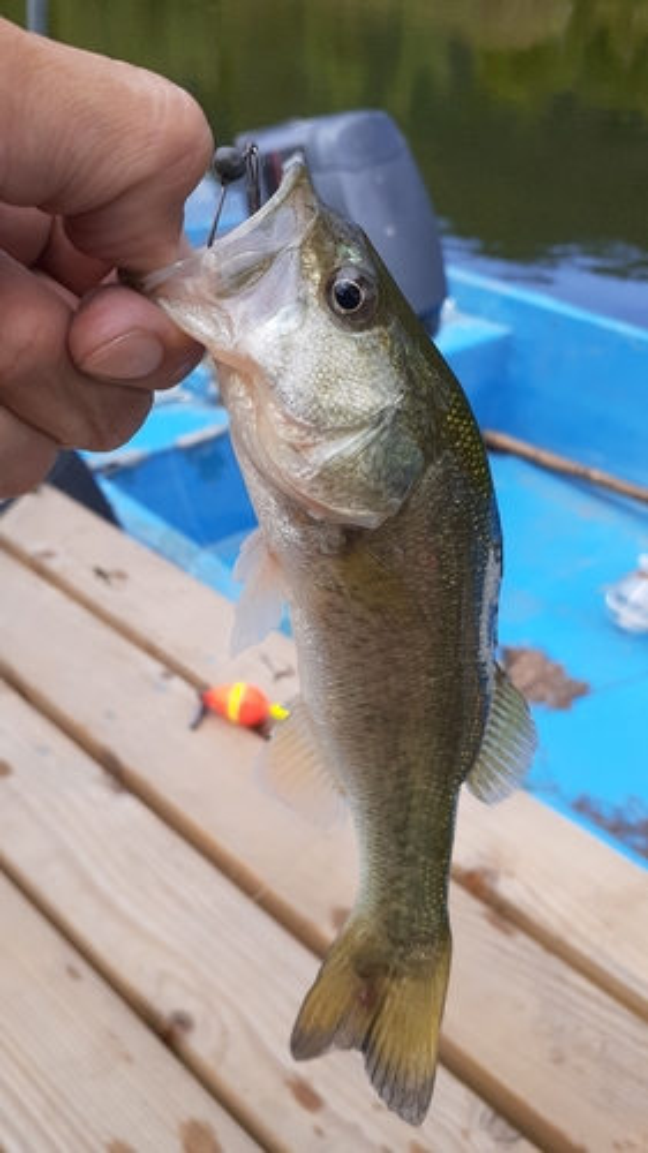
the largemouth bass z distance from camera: 0.359 m
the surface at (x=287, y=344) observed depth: 0.347 m
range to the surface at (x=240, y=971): 0.452 m
